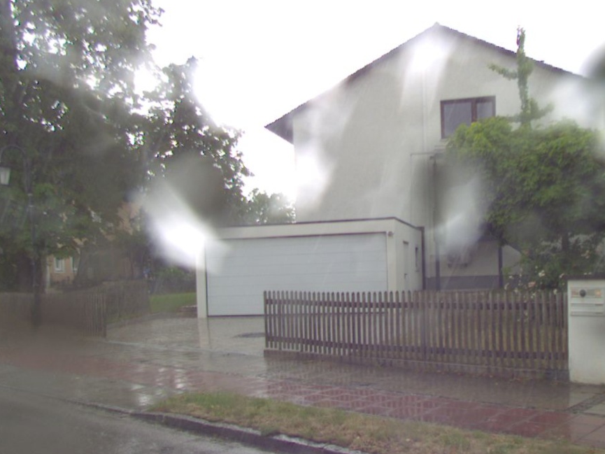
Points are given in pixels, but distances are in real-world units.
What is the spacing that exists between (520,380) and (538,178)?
15.4ft

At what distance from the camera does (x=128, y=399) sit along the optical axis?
367 inches

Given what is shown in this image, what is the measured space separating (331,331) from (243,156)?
1615 centimetres

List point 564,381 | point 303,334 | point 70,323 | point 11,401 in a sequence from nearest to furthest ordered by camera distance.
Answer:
point 564,381 → point 11,401 → point 303,334 → point 70,323

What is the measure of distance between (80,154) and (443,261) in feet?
41.7

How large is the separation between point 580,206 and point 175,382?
24.5 ft

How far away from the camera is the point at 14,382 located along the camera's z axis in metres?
11.3

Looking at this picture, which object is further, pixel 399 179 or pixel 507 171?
pixel 399 179

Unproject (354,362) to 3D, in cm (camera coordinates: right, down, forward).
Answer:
(81, 205, 1075)

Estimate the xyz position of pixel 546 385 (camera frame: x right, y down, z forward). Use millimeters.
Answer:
(3086, 1940, 8523)

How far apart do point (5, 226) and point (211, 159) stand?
6672 mm

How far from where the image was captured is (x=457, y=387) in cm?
926

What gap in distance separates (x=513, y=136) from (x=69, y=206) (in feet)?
61.3

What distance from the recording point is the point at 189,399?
8.77 meters

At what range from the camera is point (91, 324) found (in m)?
16.3

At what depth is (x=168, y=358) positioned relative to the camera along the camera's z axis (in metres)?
12.9

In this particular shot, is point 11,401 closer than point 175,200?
Yes

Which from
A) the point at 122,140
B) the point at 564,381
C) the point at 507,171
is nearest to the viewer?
the point at 564,381

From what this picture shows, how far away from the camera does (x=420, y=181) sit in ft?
82.5

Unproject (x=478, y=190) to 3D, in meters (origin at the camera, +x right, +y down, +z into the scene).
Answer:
(3.37, -0.66, 13.25)

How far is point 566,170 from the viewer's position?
12266 mm

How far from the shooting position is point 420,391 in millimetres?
9788

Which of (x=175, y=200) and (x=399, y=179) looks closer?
(x=399, y=179)
